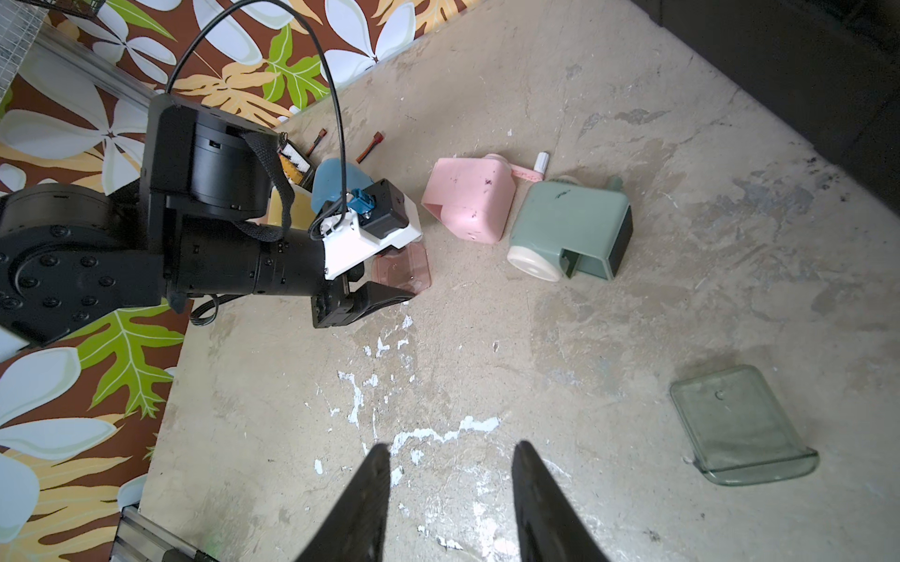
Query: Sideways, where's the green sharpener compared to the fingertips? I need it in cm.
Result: right: 8.9
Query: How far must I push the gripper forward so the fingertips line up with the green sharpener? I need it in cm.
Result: 16.3
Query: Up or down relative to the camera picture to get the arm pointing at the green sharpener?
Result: up
